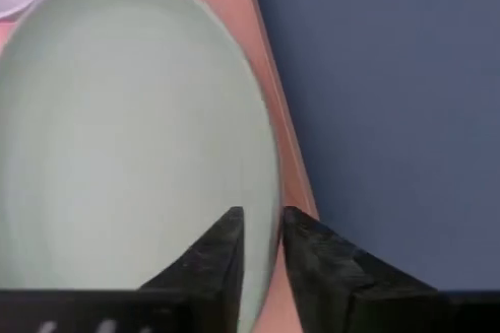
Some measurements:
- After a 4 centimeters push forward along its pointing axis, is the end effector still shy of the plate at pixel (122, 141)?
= yes
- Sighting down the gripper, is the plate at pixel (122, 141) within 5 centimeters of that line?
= no
